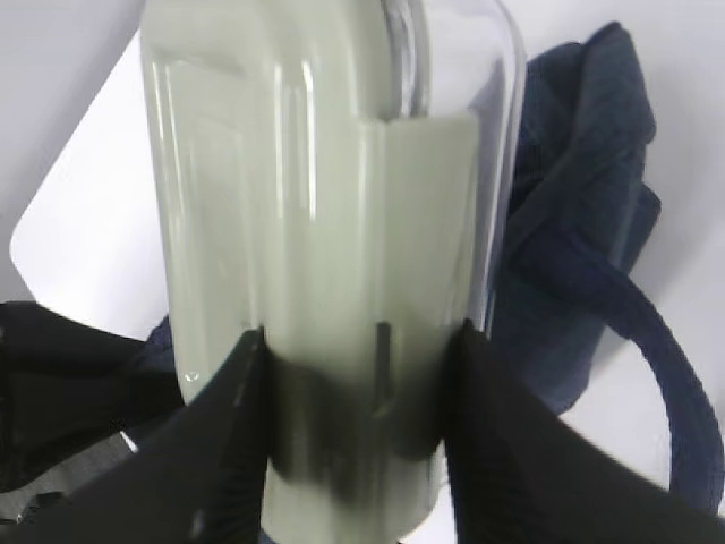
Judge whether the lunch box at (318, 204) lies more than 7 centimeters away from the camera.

Yes.

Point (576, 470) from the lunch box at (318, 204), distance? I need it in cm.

I get 5.9 centimeters.

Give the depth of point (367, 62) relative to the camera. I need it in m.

Approximately 0.094 meters.

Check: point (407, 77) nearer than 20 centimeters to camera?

Yes.

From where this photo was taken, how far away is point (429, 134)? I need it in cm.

Maybe 9.8 centimeters.

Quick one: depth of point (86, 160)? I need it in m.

That's 0.588 meters.

